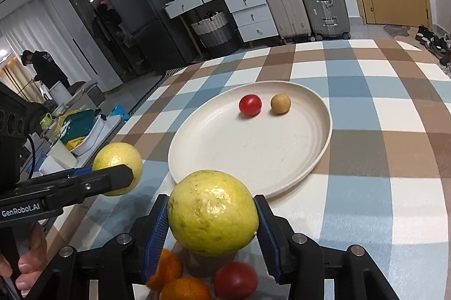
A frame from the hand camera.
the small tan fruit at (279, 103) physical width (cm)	3
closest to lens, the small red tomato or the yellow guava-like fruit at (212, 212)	yellow guava-like fruit
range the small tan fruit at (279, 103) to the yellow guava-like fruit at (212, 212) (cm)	20
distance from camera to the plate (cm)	24
